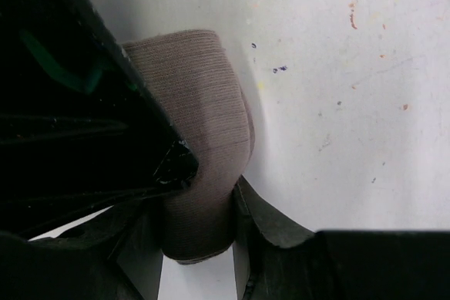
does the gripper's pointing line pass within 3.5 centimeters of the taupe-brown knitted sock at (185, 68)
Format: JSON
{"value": false}
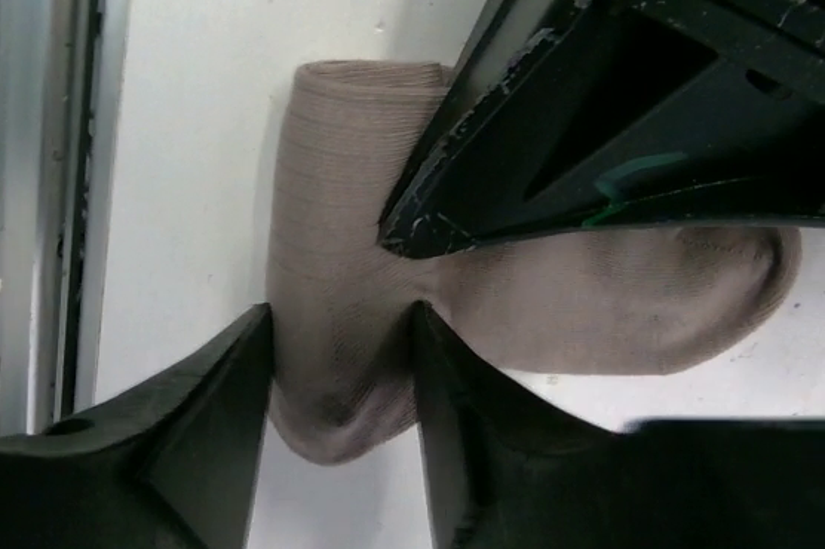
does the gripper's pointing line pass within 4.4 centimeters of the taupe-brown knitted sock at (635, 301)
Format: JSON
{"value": false}
